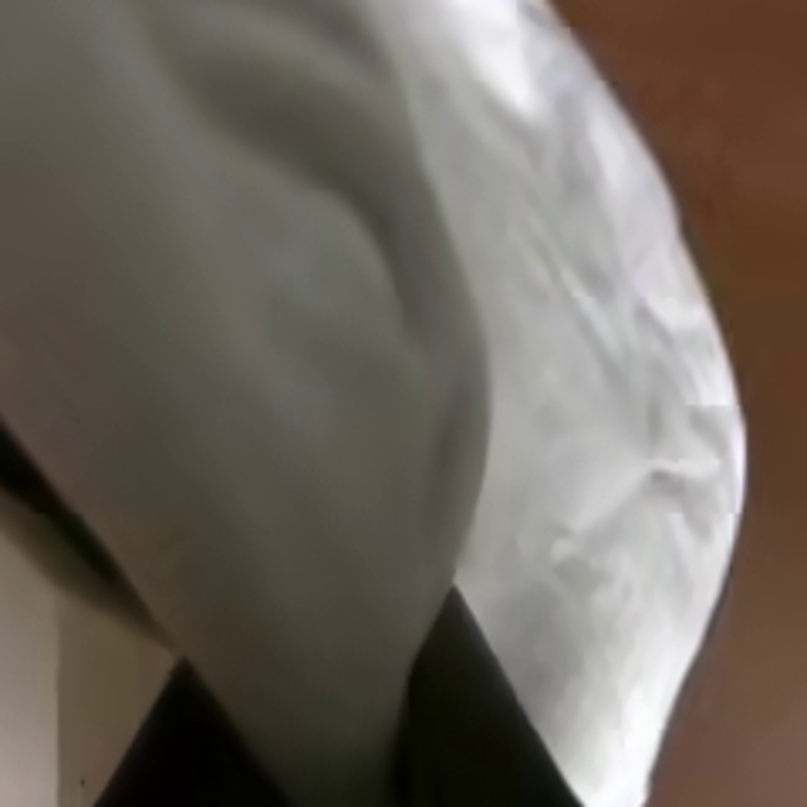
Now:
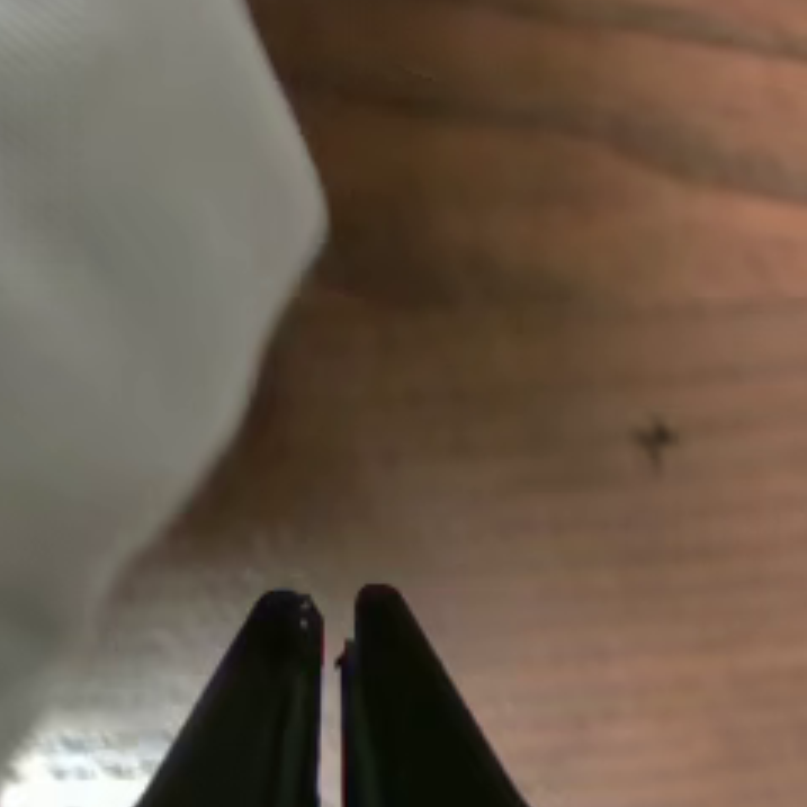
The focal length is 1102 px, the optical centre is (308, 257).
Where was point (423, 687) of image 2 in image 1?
on the gripper
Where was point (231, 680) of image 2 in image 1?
on the gripper
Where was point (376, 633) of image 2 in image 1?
on the gripper
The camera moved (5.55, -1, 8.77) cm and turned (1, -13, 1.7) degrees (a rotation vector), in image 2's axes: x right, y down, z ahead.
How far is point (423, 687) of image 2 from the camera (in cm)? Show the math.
In image 1: it moves with the camera, so can't triangulate
Estimated depth ≈ 7.5 cm
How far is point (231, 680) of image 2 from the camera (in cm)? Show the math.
In image 1: it moves with the camera, so can't triangulate
Estimated depth ≈ 7.6 cm
